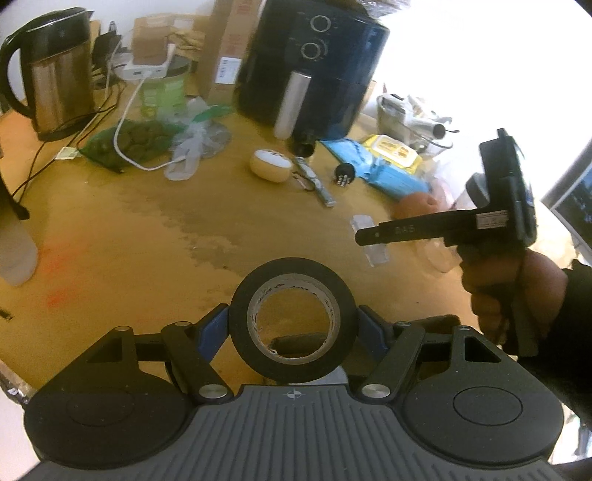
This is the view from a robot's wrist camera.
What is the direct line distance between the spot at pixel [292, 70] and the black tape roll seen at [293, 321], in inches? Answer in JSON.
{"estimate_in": 16.1}

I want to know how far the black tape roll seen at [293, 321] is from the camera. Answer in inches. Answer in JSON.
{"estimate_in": 12.3}

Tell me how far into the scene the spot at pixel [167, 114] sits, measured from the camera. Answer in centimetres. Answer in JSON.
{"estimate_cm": 42.9}

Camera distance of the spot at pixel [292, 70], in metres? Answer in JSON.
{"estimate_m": 0.413}

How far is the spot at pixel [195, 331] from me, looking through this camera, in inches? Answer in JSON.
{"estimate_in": 4.0}

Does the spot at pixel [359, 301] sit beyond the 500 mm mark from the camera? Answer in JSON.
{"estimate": false}

